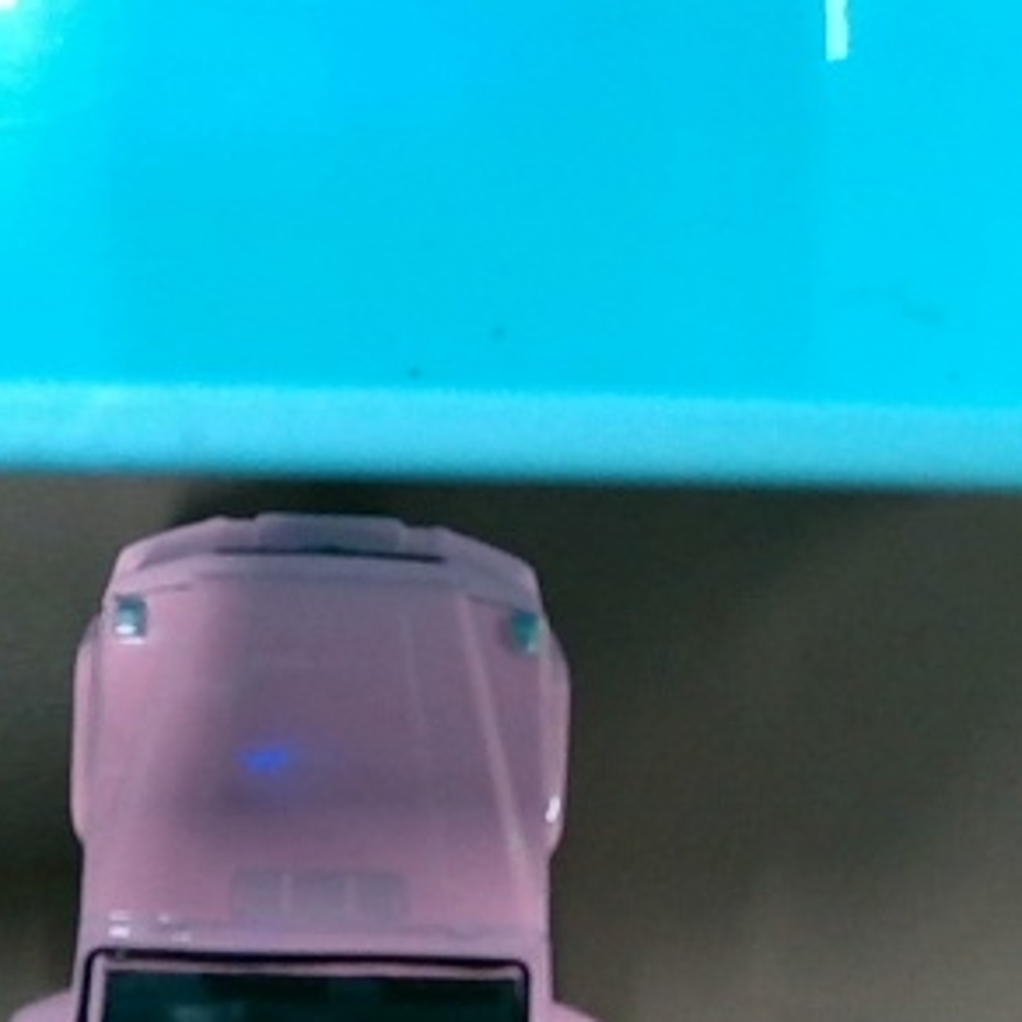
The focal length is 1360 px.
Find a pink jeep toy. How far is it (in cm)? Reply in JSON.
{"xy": [316, 701], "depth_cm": 13.5}
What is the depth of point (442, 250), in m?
0.161
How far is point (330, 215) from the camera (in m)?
0.159
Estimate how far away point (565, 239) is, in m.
0.162
